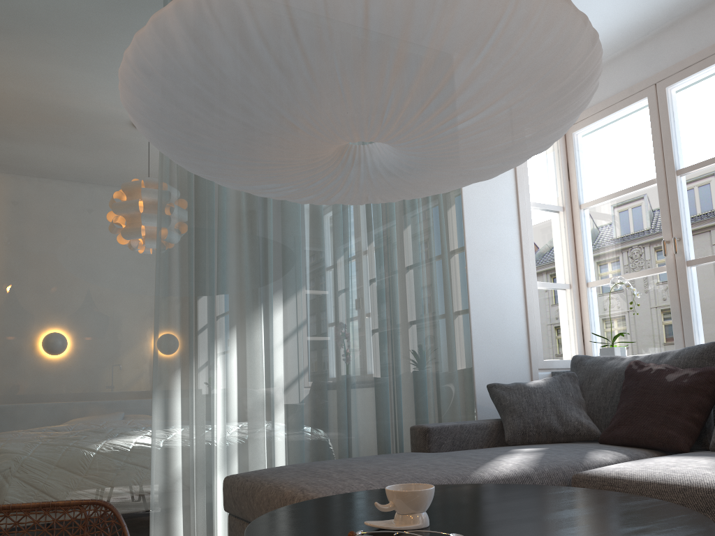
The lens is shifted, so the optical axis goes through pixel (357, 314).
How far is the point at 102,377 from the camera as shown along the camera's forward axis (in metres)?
2.59

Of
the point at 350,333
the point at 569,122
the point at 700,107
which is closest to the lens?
the point at 569,122

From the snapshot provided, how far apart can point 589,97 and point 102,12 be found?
2.20 metres

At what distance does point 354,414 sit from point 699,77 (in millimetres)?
38106

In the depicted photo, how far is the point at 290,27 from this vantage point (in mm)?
1374

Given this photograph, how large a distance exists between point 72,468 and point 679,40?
3865 millimetres

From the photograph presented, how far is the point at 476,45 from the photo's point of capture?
145 cm

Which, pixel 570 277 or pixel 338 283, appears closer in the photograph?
pixel 338 283

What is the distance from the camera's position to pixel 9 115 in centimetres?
255

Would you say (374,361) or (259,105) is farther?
(374,361)

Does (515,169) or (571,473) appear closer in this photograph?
(571,473)

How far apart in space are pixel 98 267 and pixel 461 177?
157 cm

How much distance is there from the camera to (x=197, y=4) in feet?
4.55

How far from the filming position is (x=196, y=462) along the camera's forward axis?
2.74 m

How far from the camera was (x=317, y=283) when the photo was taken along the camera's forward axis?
10.4 feet

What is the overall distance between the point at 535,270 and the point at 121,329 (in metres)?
2.52

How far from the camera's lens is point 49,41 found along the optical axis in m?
2.67

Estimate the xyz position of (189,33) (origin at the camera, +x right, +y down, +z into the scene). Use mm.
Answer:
(-390, -654, 1435)

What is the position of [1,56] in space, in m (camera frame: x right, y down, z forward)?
(-1.48, -1.07, 2.56)

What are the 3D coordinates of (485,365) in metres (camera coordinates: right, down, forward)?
(0.75, 0.30, 3.63)

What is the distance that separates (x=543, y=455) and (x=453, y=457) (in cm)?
36

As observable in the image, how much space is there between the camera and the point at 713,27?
3.38 m

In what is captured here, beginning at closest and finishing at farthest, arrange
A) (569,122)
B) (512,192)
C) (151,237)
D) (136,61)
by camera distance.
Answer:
(136,61) → (569,122) → (151,237) → (512,192)
